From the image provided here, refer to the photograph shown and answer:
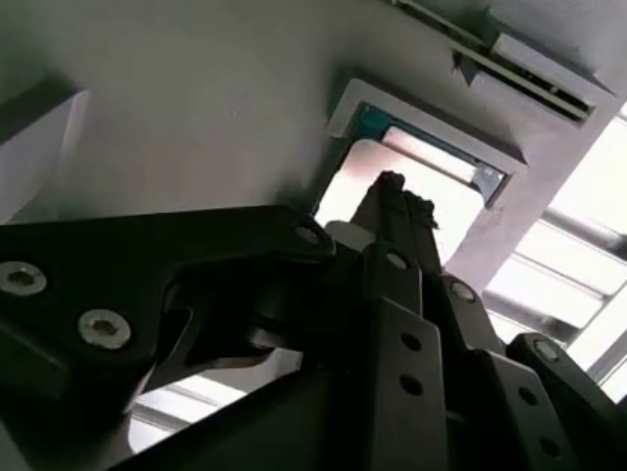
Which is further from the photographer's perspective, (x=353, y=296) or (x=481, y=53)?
(x=481, y=53)

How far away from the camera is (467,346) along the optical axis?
4.11 inches

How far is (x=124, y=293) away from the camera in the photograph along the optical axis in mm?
81

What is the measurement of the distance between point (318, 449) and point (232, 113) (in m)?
0.13

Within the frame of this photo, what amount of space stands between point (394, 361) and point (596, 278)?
0.15 metres

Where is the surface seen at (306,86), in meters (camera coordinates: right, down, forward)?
(-0.002, -0.043, 0.176)

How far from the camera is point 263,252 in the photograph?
103mm

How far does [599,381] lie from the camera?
22.9 cm

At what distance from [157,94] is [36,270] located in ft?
0.37

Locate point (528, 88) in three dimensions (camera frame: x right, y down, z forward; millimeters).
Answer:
(52, -35, 143)

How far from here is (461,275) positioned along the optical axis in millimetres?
201

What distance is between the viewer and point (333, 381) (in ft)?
0.28

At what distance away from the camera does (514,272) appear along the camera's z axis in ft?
0.68

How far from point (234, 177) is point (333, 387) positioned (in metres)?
0.12

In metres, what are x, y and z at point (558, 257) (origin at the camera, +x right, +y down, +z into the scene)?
(0.085, 0.008, 0.204)

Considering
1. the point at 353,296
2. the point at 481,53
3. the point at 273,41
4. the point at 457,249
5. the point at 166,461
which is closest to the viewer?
the point at 166,461

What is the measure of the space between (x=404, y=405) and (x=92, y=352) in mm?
39

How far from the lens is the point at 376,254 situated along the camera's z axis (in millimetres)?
117

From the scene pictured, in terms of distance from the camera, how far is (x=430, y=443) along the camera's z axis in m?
0.07

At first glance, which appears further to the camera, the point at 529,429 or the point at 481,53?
the point at 481,53

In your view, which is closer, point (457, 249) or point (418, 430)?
point (418, 430)

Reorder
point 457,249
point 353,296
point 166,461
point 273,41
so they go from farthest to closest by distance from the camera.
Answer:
point 457,249, point 273,41, point 353,296, point 166,461

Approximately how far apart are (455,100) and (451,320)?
0.272ft
